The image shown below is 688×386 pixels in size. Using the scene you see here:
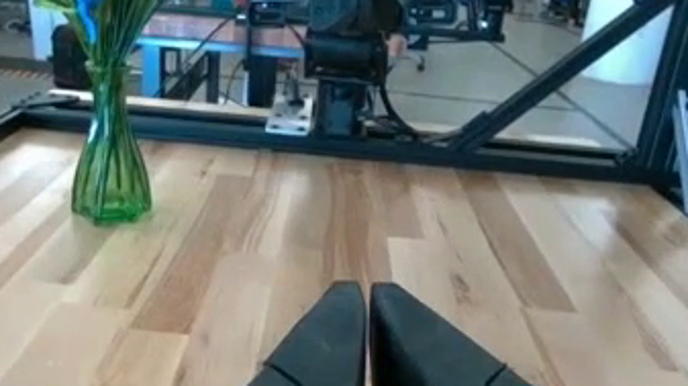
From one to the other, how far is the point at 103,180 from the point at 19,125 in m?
0.289

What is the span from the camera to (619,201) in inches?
28.66

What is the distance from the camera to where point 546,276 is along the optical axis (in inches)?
21.42

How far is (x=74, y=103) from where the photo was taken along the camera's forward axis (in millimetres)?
822

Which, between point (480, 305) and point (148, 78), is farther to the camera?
point (148, 78)

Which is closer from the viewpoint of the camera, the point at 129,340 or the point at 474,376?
the point at 474,376

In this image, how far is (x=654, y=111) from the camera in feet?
2.534

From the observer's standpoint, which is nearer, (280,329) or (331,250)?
(280,329)

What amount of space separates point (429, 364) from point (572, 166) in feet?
2.494

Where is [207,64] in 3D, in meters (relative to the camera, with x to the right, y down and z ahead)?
(-0.467, -0.436, 2.235)

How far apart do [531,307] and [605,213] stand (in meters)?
0.242

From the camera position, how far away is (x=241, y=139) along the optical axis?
0.777 meters

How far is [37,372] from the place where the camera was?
0.365 metres

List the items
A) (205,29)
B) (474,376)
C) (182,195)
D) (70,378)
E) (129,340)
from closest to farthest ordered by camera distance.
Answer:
1. (474,376)
2. (70,378)
3. (129,340)
4. (182,195)
5. (205,29)

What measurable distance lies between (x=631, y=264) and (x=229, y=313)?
354mm

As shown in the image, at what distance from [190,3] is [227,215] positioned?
1632 millimetres

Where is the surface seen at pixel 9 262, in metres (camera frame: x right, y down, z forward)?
(-0.249, 0.052, 0.478)

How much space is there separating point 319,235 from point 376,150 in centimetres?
22.7

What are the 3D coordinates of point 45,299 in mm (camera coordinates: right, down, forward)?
(-202, 72, 436)

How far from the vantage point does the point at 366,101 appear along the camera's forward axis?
2.547 feet

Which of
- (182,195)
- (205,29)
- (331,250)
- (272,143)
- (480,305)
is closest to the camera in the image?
(480,305)

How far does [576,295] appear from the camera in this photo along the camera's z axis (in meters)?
0.519

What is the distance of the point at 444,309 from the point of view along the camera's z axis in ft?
1.567
